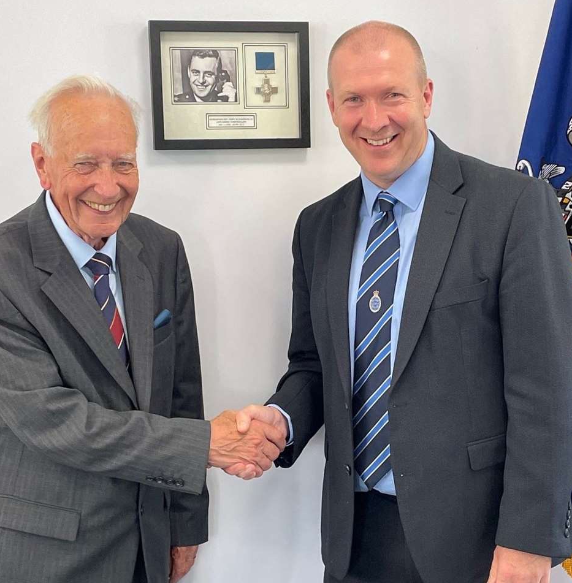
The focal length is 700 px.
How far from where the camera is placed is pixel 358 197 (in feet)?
5.43

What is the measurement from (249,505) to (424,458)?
758 mm

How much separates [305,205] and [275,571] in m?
1.08

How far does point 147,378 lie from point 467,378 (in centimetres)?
69

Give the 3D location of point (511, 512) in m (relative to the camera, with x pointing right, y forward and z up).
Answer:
(0.45, 1.39, -0.44)

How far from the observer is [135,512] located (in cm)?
159

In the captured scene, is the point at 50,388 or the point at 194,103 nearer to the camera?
the point at 50,388

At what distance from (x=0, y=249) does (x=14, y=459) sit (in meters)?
0.44

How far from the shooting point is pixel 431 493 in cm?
145

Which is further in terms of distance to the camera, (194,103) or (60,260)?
(194,103)

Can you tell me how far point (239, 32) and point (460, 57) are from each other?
0.61 meters

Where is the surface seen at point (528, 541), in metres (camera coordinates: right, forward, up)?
(0.48, 1.37, -0.49)

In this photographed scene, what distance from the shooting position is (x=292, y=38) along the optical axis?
1.87m

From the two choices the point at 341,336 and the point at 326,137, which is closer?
the point at 341,336

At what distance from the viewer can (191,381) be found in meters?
1.80

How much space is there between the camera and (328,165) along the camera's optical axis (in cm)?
195

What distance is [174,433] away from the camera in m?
1.51

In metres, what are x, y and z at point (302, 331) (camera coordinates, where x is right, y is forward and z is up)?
(0.04, 1.83, -0.10)

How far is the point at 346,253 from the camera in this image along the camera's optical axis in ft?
5.29

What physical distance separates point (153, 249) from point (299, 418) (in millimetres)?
556

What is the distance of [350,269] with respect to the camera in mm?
1604
